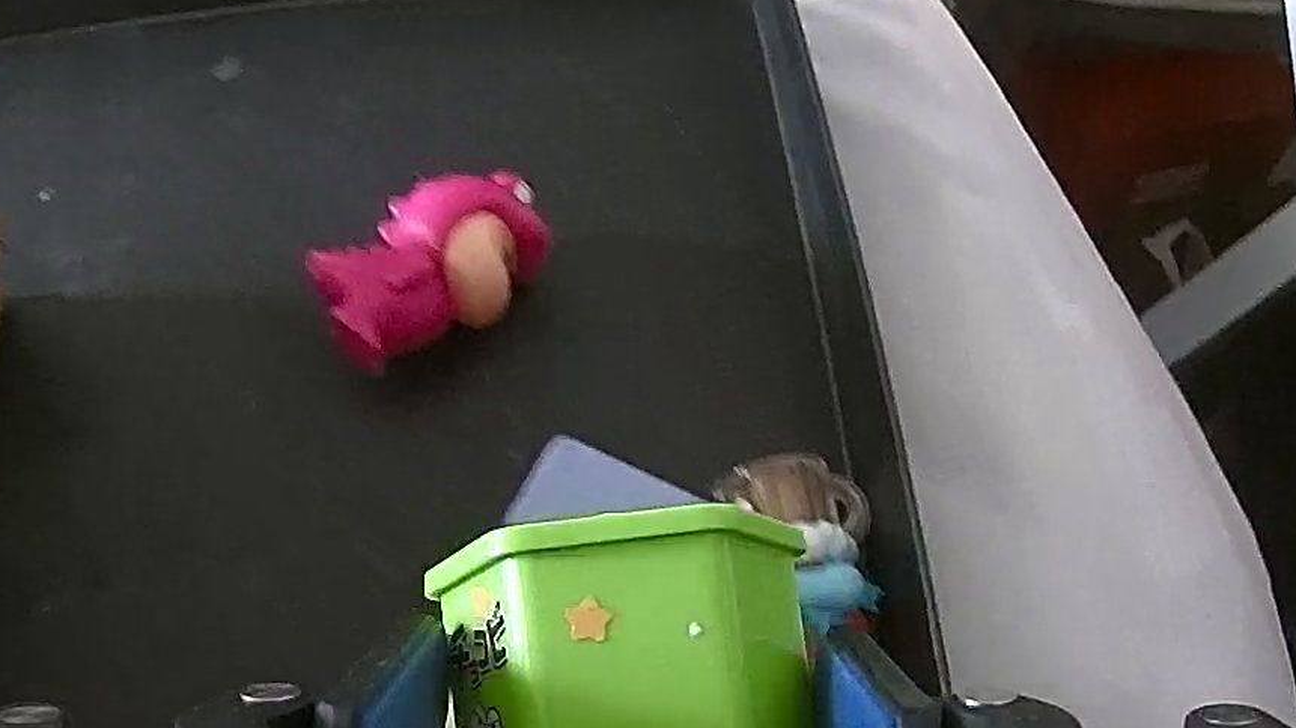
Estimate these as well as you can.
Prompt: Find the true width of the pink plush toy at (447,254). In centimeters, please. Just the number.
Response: 3.3

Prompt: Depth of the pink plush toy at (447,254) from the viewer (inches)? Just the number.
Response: 9.9

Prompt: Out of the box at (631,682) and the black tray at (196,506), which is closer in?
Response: box

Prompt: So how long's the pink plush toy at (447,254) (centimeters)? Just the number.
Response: 5.4

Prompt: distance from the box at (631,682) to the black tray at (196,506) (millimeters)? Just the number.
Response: 167

